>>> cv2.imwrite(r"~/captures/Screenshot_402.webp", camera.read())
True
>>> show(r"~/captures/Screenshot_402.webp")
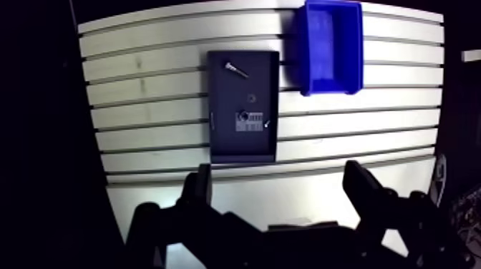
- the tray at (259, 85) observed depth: 49.9 cm.
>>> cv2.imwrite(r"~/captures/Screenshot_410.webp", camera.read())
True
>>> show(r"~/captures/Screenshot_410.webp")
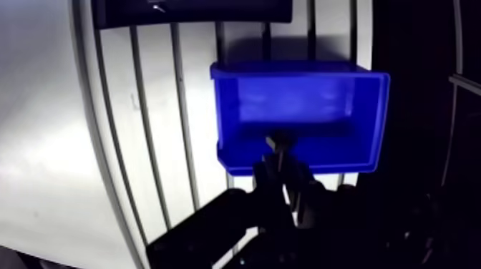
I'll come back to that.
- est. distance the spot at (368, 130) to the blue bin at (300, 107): 8.4 cm.
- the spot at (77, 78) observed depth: 30.4 cm.
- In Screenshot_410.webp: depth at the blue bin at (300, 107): 31.1 cm.
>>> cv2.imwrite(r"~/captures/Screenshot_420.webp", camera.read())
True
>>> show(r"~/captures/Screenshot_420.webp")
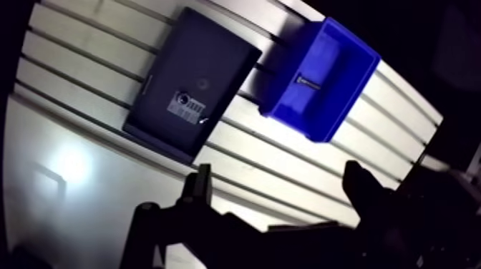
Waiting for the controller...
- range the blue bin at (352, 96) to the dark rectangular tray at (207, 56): 22.0 cm.
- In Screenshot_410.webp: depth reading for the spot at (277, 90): 30.4 cm.
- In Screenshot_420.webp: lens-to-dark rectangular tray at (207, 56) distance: 39.2 cm.
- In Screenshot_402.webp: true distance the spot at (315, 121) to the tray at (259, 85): 13.6 cm.
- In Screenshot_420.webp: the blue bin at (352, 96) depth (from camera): 36.1 cm.
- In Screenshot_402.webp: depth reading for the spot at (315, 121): 52.9 cm.
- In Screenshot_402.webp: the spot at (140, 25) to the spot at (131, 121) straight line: 19.1 cm.
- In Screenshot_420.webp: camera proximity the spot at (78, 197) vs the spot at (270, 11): The spot at (270, 11).
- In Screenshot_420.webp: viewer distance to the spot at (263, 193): 50.4 cm.
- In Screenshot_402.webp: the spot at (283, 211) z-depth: 58.4 cm.
